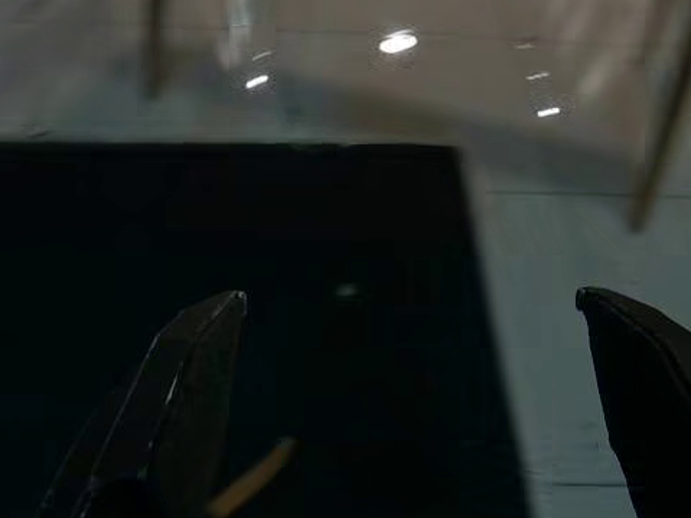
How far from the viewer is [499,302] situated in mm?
991

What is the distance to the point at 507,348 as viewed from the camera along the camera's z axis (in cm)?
94.5

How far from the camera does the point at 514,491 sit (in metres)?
0.828

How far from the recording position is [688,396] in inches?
3.00

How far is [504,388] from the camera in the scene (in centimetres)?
90.9

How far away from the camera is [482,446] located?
858 mm

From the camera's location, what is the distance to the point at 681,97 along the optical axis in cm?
90.8

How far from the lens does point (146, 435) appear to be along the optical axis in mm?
72

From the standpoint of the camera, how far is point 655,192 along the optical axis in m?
1.029
